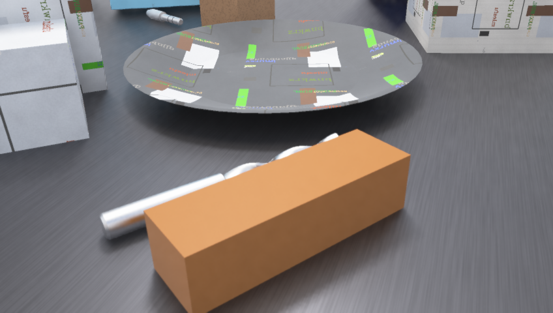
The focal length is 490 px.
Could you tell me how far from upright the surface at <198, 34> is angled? ~67°
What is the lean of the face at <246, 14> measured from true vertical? ~0°
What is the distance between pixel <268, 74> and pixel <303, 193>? ~18.0 centimetres
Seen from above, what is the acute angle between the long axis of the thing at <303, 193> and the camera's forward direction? ~54°
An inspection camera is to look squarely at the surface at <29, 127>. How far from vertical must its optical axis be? ~90°
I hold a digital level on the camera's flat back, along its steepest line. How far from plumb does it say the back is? ~29°
